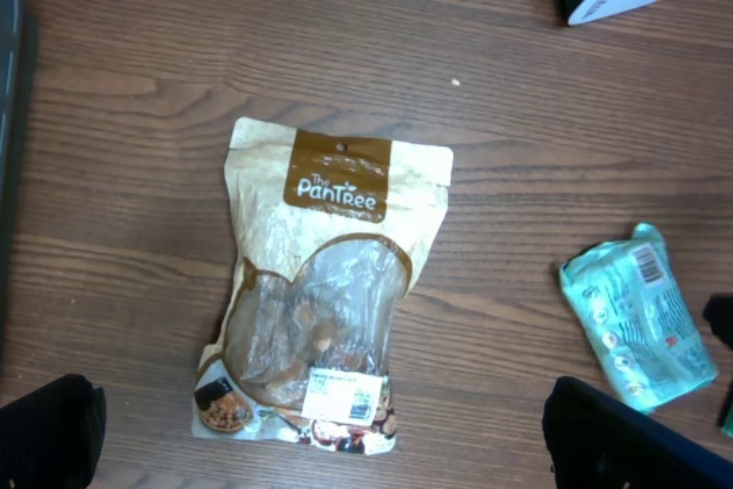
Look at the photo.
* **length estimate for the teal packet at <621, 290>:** 12 cm
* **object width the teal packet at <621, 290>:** 7 cm
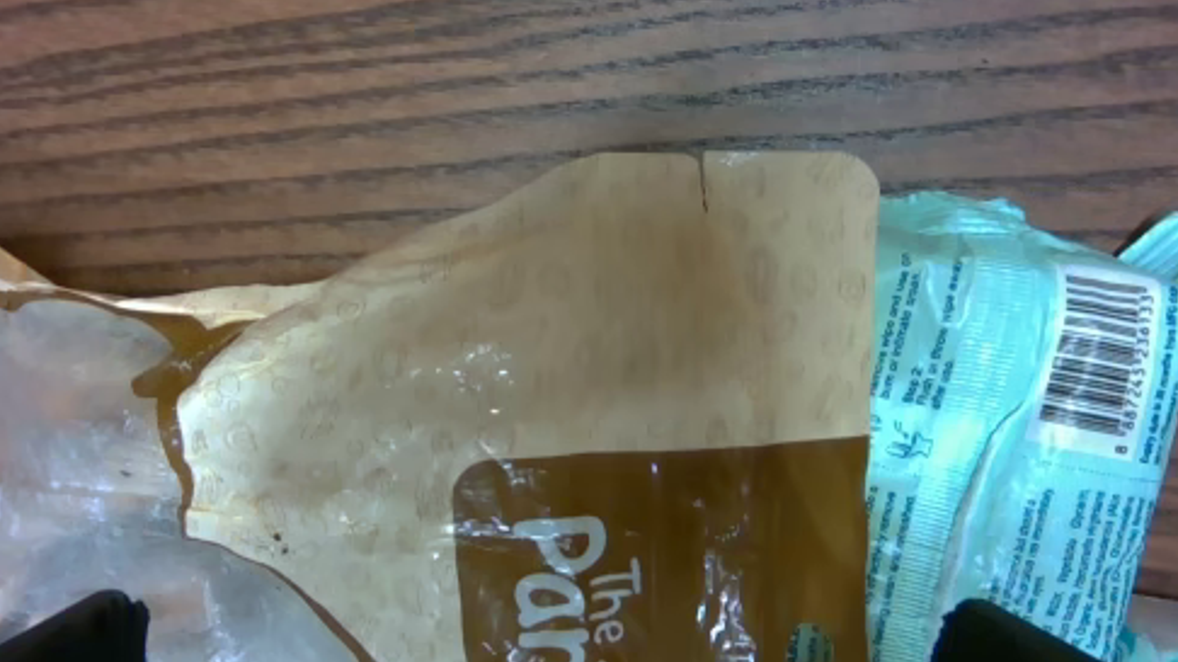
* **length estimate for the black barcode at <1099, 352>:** 2 cm
